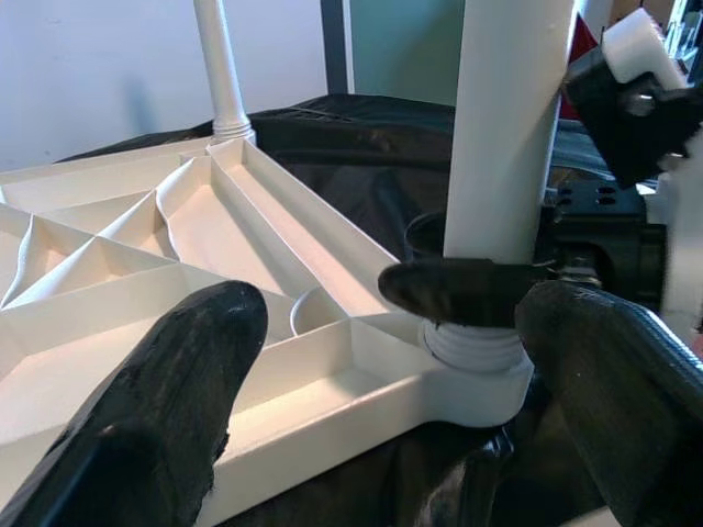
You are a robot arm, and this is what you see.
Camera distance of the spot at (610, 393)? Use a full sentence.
Relative to the camera, the spot at (610, 393) sits at a depth of 72 mm.
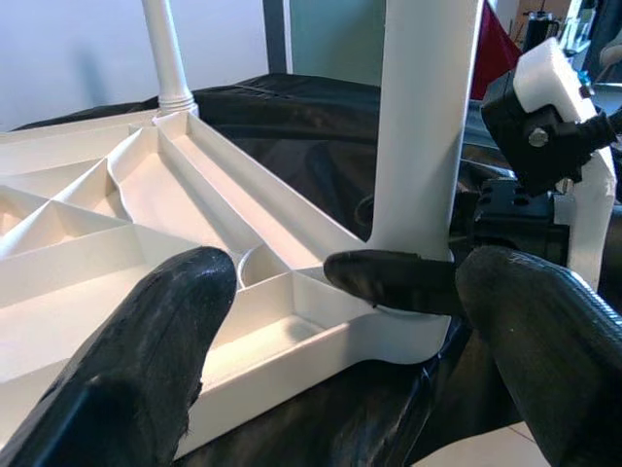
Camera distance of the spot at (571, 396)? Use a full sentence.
Relative to the camera, the spot at (571, 396) sits at a depth of 66 mm.
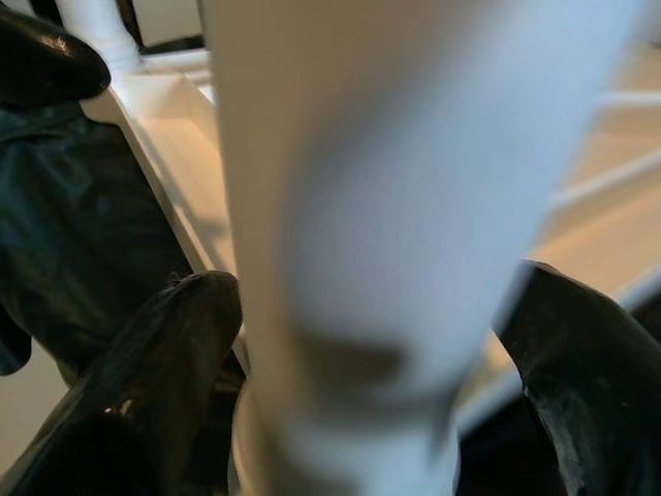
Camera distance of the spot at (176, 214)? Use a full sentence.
Relative to the camera, the spot at (176, 214) sits at a depth of 203 mm.
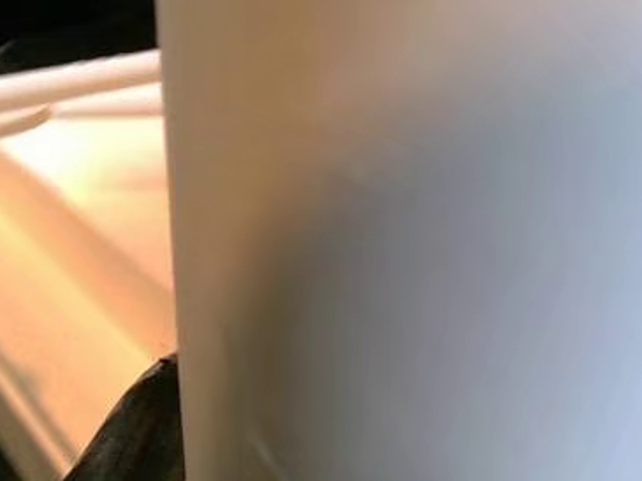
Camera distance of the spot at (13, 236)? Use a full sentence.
Relative to the camera, the spot at (13, 236) sits at a depth of 236 mm.
